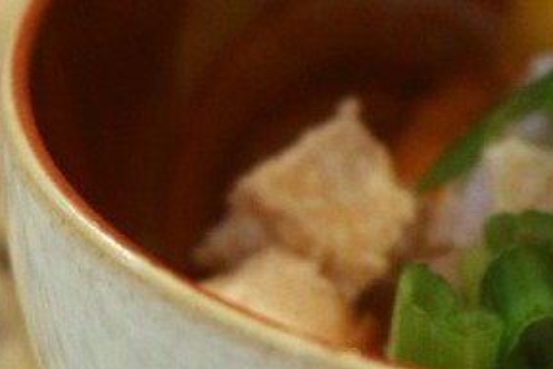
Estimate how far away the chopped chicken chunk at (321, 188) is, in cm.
43.5
